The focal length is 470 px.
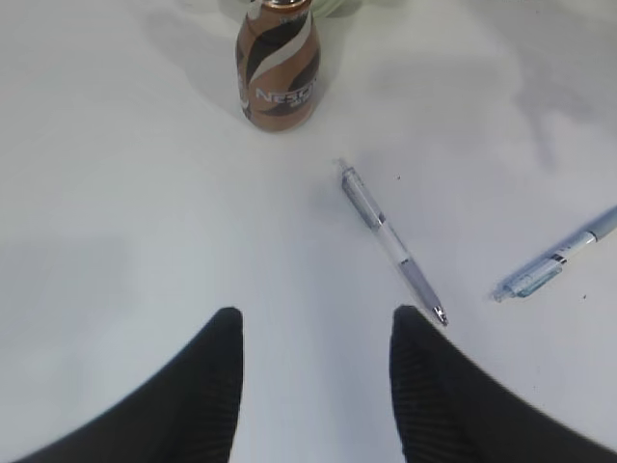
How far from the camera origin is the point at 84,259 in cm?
34.2

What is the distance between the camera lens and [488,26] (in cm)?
42.6

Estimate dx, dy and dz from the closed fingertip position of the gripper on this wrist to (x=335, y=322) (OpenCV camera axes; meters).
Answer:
(0.016, 0.046, 0.225)

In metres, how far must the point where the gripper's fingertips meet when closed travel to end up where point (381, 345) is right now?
0.237

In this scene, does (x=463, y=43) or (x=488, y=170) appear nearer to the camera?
(x=488, y=170)

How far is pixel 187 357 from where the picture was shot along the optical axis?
3.60 inches

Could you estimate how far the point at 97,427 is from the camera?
7.0cm

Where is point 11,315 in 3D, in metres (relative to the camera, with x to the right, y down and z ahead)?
(-0.205, 0.069, 0.328)

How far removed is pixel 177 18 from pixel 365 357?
31.2cm

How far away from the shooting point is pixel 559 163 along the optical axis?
1.295 ft

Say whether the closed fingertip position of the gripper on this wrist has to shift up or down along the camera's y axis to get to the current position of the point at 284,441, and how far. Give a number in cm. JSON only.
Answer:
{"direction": "down", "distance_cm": 12.0}

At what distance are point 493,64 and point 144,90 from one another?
0.969 feet

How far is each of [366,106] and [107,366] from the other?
0.276m

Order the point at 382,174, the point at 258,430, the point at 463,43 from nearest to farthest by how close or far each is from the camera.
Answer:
1. the point at 258,430
2. the point at 382,174
3. the point at 463,43

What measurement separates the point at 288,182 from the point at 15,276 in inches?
8.04

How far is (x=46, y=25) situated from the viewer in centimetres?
38.8

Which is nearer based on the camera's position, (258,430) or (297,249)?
(258,430)

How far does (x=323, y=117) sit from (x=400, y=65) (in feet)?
0.277

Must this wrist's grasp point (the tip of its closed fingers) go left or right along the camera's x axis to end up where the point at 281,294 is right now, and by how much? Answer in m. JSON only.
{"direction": "left", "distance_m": 0.022}

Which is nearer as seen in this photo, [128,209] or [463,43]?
[128,209]

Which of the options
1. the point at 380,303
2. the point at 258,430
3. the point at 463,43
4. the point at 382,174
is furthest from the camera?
the point at 463,43

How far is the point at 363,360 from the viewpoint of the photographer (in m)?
0.340

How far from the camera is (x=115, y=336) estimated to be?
33.0 centimetres

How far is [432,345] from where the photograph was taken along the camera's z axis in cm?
9.6

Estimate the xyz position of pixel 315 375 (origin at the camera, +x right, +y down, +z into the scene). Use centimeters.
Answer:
(0.4, 11.2, 33.4)

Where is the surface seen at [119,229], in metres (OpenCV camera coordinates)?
(-0.140, 0.010, 0.350)

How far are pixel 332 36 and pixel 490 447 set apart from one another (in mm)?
392
